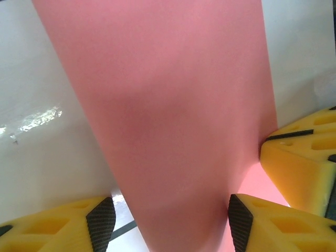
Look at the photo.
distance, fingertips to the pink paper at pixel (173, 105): 0.044 m
